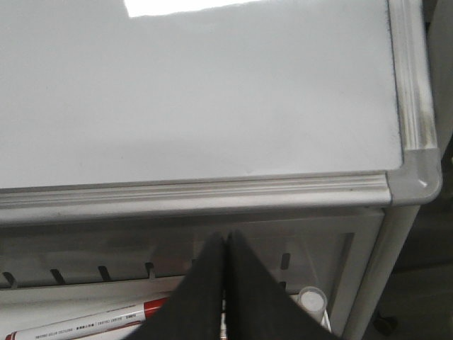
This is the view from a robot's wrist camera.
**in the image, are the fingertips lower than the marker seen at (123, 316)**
no

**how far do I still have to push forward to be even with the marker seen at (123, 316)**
about 135 mm

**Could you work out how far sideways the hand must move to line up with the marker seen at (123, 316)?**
89 mm left

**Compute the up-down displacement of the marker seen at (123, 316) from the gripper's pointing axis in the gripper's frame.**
157 mm down

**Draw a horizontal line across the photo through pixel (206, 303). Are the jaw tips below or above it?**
above

